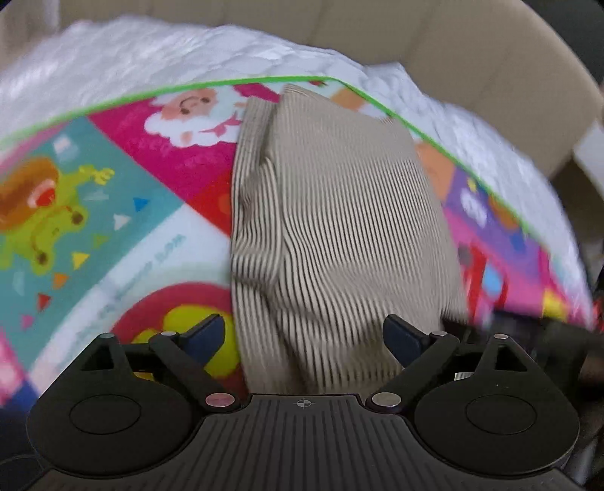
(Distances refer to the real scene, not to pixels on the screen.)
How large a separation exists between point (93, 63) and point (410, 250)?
520mm

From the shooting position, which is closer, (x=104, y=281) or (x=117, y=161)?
(x=104, y=281)

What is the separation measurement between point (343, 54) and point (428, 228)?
1.413 ft

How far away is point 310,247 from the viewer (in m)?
0.181

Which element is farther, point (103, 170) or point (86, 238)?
point (103, 170)

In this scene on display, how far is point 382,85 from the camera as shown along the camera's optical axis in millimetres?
406

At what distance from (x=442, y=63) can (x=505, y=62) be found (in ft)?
0.484

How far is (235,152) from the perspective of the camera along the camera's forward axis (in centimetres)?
24.9

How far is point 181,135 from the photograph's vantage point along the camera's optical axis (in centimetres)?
24.2

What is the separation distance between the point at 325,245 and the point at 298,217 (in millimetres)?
26

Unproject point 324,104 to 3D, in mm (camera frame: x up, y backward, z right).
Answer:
(138, -243, 20)

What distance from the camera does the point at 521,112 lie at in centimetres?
43.6

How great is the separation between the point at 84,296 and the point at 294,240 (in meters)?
0.153

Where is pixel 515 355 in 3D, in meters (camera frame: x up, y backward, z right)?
(-0.035, -0.070, 0.071)

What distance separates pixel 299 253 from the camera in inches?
7.00

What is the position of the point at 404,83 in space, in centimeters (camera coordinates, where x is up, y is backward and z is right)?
(29.6, -41.7, 18.1)

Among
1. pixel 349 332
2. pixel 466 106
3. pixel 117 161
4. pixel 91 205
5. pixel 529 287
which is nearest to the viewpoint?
pixel 349 332

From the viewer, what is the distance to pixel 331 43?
17.15 inches

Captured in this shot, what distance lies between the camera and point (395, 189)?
0.729 ft

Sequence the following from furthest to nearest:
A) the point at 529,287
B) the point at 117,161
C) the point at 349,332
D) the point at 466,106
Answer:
the point at 466,106, the point at 529,287, the point at 117,161, the point at 349,332

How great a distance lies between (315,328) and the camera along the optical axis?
158 millimetres

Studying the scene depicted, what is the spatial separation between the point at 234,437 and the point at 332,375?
0.345ft

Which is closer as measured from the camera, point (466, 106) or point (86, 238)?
point (86, 238)
